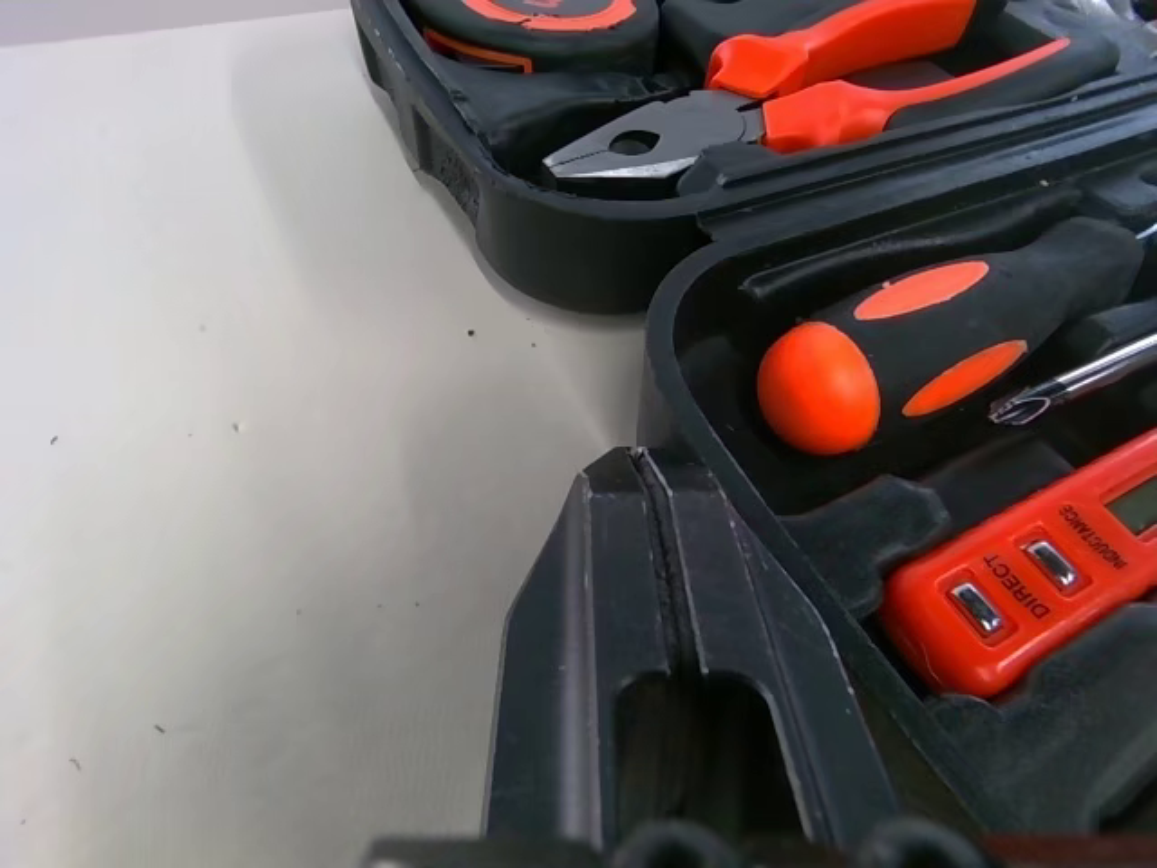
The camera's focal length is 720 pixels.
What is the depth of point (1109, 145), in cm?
15.2
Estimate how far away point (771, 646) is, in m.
0.062
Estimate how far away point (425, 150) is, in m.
0.167
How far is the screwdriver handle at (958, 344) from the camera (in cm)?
12.2
